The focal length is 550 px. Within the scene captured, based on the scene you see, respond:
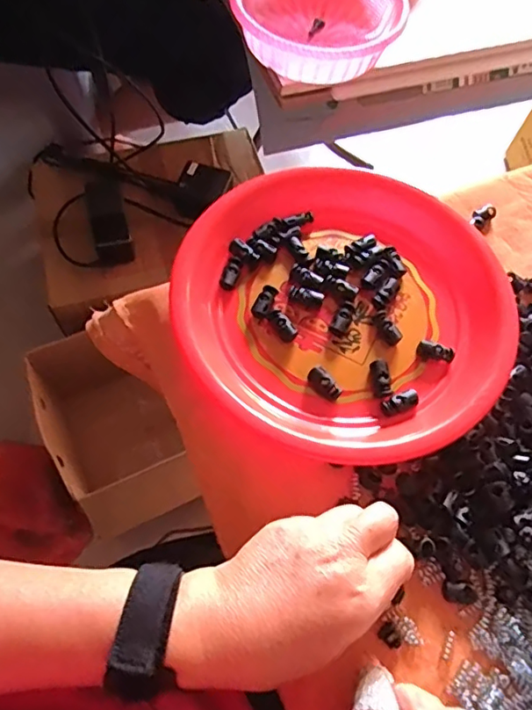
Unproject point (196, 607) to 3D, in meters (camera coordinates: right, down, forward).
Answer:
(-0.037, 0.133, 0.288)

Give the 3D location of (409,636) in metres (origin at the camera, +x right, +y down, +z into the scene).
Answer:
(0.091, 0.179, 0.348)

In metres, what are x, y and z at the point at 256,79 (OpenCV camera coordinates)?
(-0.011, -0.315, 0.626)

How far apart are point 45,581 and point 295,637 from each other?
0.136 metres

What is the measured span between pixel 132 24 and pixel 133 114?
0.701ft

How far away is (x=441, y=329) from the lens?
436 millimetres

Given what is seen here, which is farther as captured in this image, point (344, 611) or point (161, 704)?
point (161, 704)

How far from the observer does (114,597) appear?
0.284m

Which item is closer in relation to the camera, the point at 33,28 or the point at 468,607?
the point at 468,607

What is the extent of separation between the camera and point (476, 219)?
0.506m

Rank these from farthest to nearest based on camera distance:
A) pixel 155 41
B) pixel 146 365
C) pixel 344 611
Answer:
1. pixel 155 41
2. pixel 146 365
3. pixel 344 611

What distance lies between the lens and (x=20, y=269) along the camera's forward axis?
106.5cm

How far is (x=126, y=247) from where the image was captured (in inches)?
31.37

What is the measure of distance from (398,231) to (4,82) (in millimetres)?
766

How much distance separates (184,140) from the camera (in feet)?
3.101

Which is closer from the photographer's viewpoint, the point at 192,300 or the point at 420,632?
the point at 420,632

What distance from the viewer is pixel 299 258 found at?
453 mm

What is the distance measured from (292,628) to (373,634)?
9.2 centimetres

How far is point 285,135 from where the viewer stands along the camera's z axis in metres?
0.691

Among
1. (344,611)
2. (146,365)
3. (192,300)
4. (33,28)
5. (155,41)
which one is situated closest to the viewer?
(344,611)

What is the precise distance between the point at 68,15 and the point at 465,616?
3.374ft

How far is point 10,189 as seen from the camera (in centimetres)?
106.9

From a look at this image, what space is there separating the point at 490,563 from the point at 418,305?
19.8 centimetres
